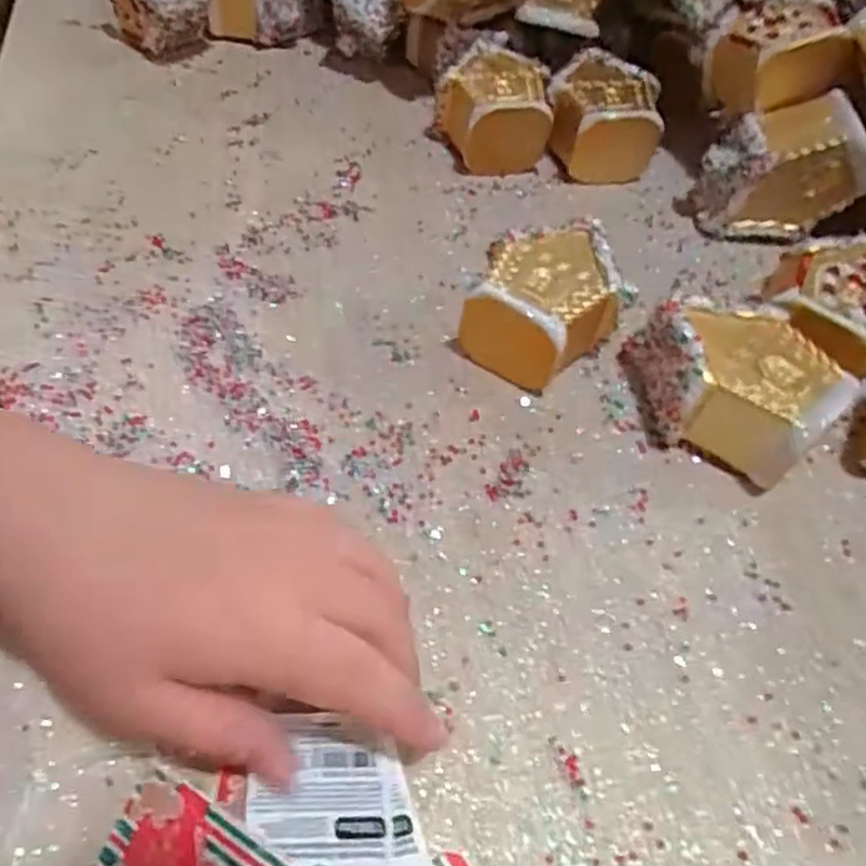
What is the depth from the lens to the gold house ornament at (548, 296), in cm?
35.3
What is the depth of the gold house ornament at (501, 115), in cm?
45.6
